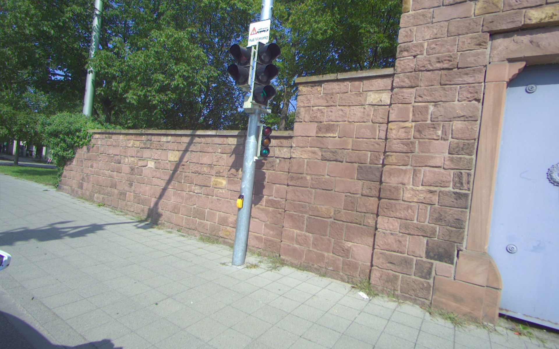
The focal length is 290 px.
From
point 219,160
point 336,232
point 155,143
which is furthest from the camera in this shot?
point 155,143

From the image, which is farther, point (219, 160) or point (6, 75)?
point (6, 75)

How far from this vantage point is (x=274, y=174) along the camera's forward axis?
16.2 feet

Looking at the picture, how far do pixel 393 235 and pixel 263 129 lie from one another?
7.50 feet

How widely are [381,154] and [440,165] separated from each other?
73cm

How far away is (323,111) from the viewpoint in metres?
4.42

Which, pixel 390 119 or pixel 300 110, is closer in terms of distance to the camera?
pixel 390 119

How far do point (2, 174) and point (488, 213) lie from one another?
719 inches

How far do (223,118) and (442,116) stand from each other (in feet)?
61.2

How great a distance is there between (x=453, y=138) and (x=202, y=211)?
14.7ft

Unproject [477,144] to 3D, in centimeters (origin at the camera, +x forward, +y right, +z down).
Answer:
(332, 228, -42)

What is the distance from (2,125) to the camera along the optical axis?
22028 millimetres

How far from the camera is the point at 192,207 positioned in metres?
6.02

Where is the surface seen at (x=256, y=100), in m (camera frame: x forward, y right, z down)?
(3.93, -0.32, -1.08)

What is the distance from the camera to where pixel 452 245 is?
3409 millimetres

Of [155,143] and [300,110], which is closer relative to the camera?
[300,110]

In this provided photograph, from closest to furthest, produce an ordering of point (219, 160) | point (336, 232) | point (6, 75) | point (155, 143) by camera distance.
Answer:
point (336, 232)
point (219, 160)
point (155, 143)
point (6, 75)

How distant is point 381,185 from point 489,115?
1437 millimetres

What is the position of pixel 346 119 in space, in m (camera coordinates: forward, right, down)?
(4.18, 0.95, -0.88)

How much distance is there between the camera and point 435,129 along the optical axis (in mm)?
3584

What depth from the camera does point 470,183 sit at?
10.9ft

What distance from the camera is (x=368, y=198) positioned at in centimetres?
401

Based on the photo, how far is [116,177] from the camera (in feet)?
25.1
